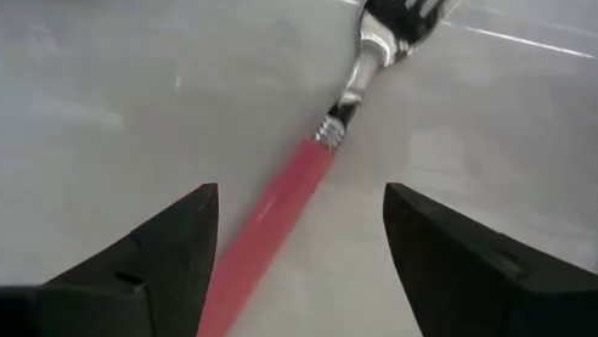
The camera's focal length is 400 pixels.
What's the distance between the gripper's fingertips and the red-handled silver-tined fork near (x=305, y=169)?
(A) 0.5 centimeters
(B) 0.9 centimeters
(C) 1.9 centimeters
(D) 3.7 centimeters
D
